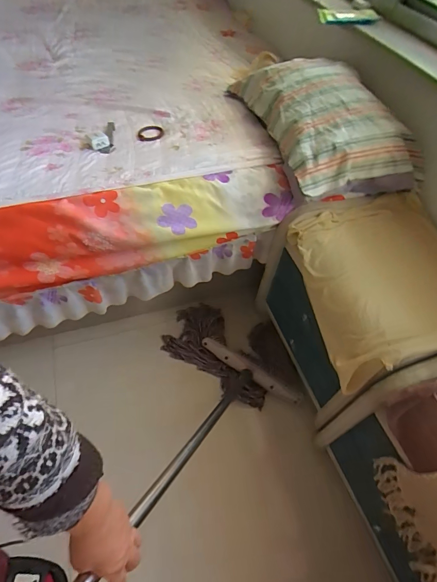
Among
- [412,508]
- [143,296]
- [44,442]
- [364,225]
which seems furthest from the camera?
[143,296]

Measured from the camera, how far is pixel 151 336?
1172mm

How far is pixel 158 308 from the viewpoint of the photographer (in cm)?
122.6

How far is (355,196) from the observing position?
0.934 m

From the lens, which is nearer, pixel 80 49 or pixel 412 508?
pixel 412 508

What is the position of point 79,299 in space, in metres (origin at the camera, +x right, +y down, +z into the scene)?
(-0.373, 0.023, 0.932)

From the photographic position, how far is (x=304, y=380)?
999mm

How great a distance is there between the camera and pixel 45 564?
782 mm

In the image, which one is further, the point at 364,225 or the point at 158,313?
the point at 158,313

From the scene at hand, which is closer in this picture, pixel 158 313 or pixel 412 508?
pixel 412 508

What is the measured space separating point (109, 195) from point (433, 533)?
0.930 meters

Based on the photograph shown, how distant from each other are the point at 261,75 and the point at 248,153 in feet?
0.964

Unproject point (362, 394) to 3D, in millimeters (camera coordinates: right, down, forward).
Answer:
(293, 211, 708)

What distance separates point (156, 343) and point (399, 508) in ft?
2.579

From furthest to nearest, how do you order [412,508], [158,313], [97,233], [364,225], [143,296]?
[158,313]
[143,296]
[364,225]
[97,233]
[412,508]

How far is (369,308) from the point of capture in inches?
30.10

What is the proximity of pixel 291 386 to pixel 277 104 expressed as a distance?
80.2 centimetres

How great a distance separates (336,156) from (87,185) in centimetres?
60.3

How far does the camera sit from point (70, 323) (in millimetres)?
1168

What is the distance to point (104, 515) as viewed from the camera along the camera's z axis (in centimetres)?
40.6

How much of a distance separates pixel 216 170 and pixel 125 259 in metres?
0.324

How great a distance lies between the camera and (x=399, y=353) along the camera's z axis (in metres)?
0.675

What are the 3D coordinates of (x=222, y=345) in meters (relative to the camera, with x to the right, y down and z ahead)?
(0.012, 0.175, 1.119)
